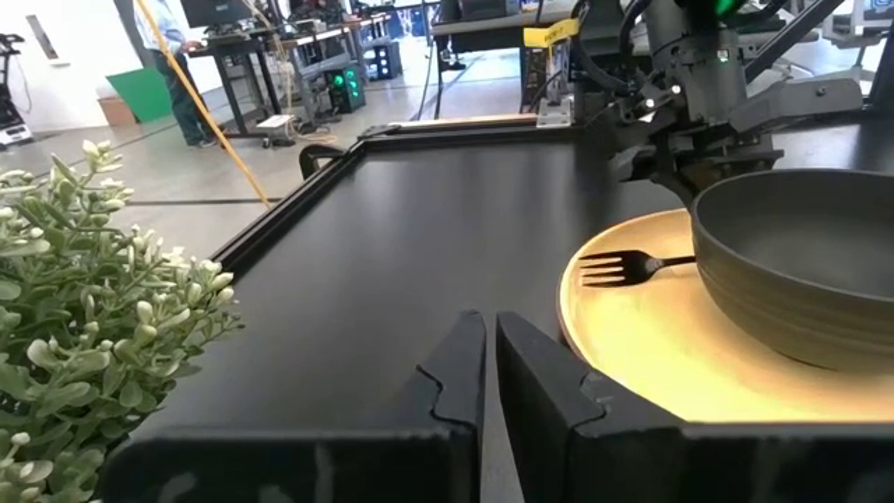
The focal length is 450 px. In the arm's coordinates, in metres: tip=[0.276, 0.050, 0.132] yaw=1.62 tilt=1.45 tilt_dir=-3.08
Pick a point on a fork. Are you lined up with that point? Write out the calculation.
Fork: pixel (632, 263)
Going straight down, the gripper lands: below the picture
Gap right in the picture ≈ 0.117 m
Gap up in the picture ≈ 0.217 m
Picture right, in the arm's axes = (cos(yaw), sin(yaw)) = (cos(1.62), sin(1.62)) = (-0.049, 0.999)
Picture up, in the arm's axes = (-sin(yaw), cos(yaw)) = (-0.999, -0.049)
Move = gap right × picture right + gap up × picture up = 0.117 × (-0.049, 0.999) + 0.217 × (-0.999, -0.049) = (-0.223, 0.106) m
Goal = tip + move = (0.276, 0.050) + (-0.223, 0.106) = (0.053, 0.156) m
Length of the move = √((-0.223)² + 0.106²) = 0.247 m
Lined up (within 0.02 m)? 0.247 ≥ 0.02, so no
